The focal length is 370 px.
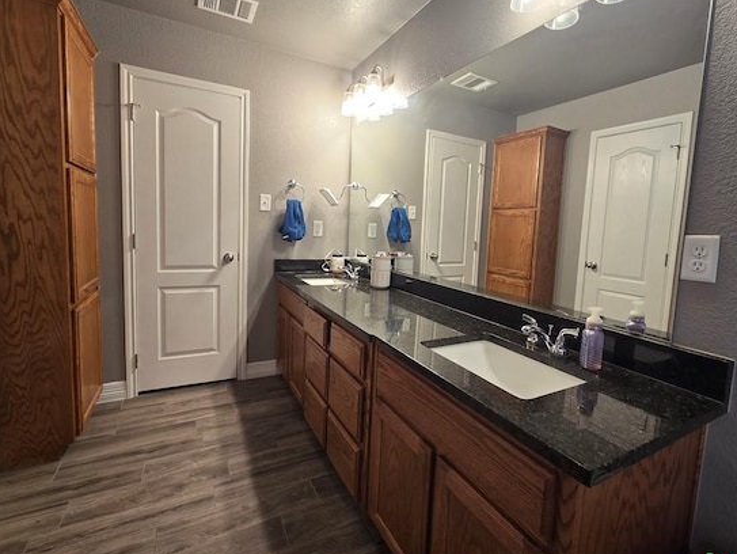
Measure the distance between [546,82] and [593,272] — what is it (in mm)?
717

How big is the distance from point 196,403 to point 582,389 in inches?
93.1

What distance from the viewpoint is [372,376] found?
53.4 inches

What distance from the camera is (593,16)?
3.79ft

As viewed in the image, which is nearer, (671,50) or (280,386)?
(671,50)

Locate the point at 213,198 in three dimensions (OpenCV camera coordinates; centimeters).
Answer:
(-107, -55, 264)

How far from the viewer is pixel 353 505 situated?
1.62 metres

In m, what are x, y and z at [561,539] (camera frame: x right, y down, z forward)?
(0.35, 0.48, 0.67)

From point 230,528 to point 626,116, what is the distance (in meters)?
2.01

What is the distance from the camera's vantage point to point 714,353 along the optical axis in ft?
2.86

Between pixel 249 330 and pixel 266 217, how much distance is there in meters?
0.86

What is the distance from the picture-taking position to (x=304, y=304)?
210cm

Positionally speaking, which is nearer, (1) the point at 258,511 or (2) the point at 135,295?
(1) the point at 258,511

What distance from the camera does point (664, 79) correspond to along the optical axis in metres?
0.96

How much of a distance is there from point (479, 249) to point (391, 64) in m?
1.46

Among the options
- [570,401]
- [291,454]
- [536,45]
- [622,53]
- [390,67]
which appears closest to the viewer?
[570,401]

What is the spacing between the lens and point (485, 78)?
62.9 inches

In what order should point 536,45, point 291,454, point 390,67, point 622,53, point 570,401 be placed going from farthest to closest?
point 390,67 → point 291,454 → point 536,45 → point 622,53 → point 570,401

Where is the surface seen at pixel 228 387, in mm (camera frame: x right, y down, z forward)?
(-996, 792, 2761)

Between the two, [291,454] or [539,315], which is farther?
[291,454]

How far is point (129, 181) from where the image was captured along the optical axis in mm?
2419

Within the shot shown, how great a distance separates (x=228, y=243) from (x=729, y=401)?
2697mm

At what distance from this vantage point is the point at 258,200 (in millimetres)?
2776
